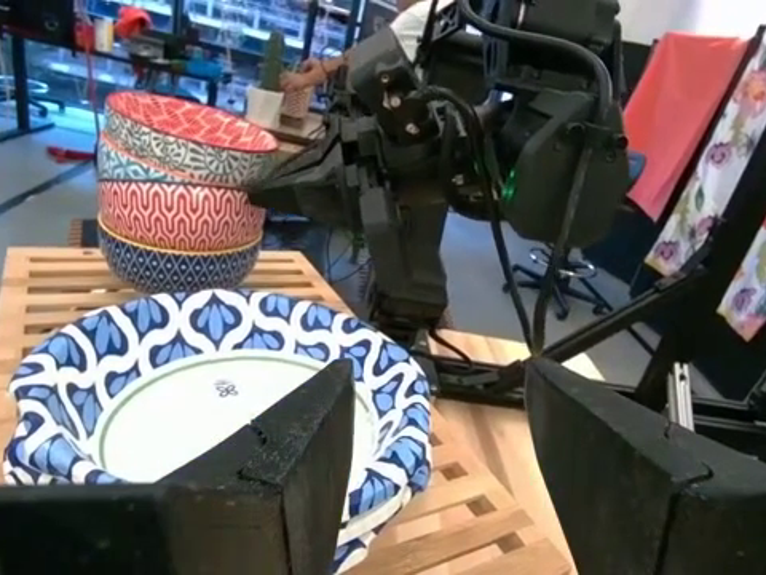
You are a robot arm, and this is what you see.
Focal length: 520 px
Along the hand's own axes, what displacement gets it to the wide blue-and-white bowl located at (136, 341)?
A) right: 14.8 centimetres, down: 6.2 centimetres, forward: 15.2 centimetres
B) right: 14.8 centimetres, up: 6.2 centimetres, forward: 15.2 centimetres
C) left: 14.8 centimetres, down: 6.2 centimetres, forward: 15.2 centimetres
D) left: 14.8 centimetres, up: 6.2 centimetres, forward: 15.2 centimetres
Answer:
C)
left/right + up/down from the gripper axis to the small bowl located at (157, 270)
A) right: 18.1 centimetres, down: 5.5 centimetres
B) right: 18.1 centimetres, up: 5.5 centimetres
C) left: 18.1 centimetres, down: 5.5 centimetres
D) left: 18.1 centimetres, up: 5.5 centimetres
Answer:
C)
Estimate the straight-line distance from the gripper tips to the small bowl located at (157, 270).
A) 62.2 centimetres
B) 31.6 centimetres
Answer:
B)
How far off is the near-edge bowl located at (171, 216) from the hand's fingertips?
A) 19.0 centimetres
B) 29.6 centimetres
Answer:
B)
